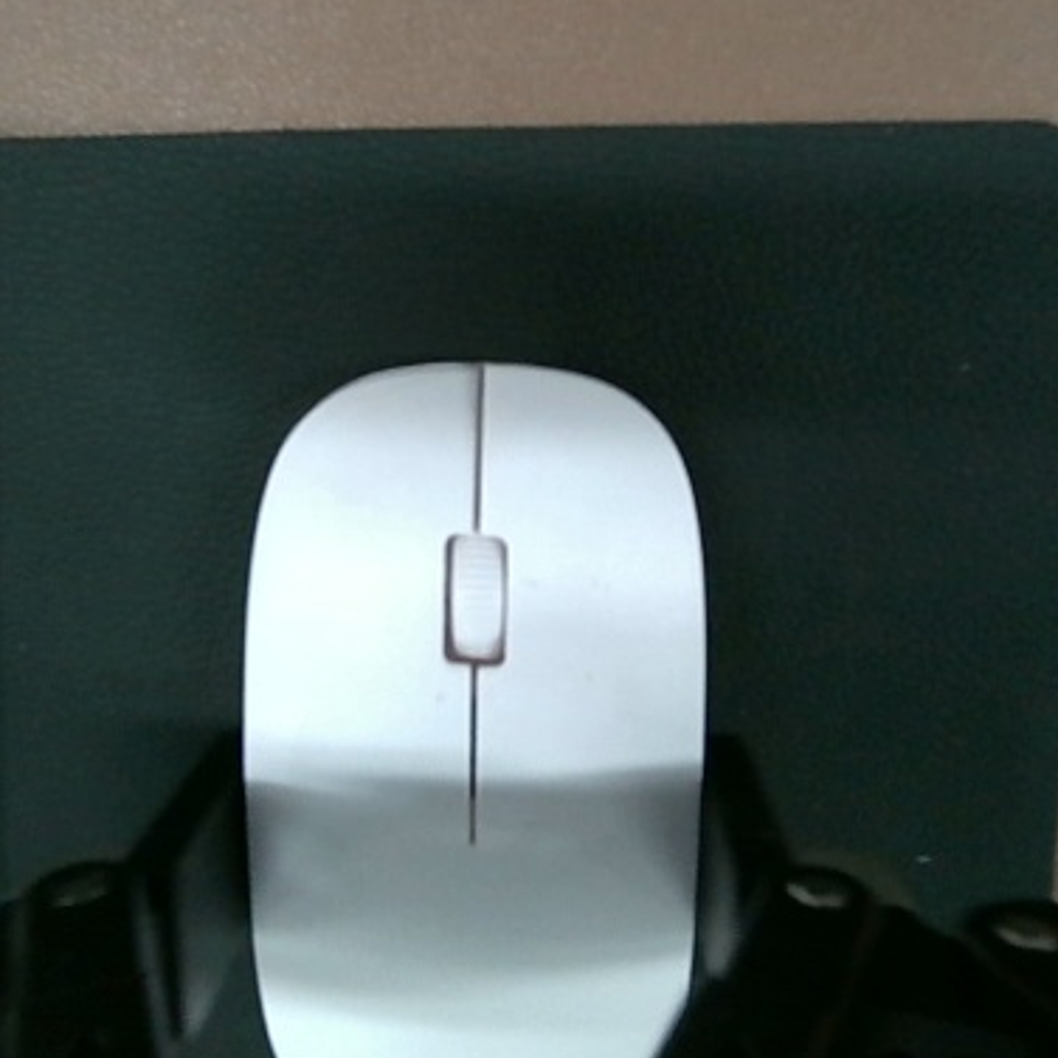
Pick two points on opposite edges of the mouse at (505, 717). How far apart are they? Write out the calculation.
True size ≈ 5.8 cm
Edge pixels: (243, 717), (704, 717)
Apparent size = 704 - 243 = 461 px
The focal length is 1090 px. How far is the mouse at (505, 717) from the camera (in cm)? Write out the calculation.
Depth = focal length × true size / apparent size = 1090 × 5.8 / 461 = 13.7 cm
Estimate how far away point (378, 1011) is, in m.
0.144
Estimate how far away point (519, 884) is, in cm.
14.0
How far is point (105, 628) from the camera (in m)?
0.152
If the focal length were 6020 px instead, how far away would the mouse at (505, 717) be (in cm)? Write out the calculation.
Depth = focal length × true size / apparent size = 6020 × 5.8 / 461 = 75.7 cm
